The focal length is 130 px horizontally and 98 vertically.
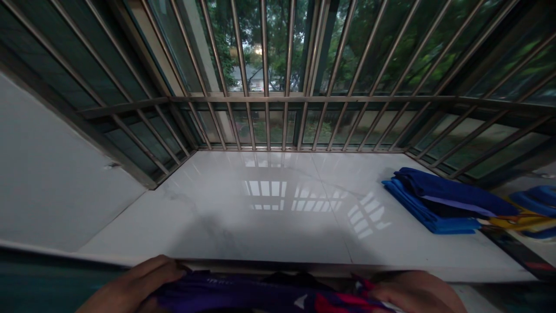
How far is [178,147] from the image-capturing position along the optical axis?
31.56 inches

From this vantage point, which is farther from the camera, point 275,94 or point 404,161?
point 404,161

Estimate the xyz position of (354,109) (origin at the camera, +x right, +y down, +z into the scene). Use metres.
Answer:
(0.428, -0.301, 0.715)

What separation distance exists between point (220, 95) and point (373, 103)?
826mm

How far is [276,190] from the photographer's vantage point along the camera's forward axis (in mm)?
1335

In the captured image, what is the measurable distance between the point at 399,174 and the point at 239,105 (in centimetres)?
92.0

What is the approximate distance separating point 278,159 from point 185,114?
710 mm

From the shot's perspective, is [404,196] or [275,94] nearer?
[404,196]

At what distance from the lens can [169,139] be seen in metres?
0.733

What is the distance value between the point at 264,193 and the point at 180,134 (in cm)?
103.5

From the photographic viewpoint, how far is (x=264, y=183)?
4.196 ft

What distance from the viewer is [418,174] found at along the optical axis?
0.535m

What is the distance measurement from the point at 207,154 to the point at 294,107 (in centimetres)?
72.4

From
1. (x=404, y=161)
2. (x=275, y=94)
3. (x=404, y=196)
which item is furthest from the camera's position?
(x=404, y=161)

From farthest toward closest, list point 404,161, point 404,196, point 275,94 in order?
point 404,161
point 275,94
point 404,196

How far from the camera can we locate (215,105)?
29.45 inches

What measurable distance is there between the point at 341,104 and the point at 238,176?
102.2 centimetres

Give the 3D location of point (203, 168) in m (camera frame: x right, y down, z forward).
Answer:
(-0.550, 0.162, 1.043)

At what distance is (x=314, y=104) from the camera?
715 millimetres

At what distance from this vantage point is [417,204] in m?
0.494

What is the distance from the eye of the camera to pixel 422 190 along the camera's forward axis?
460 millimetres

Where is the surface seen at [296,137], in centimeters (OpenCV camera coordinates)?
(14.9, -13.5, 91.2)
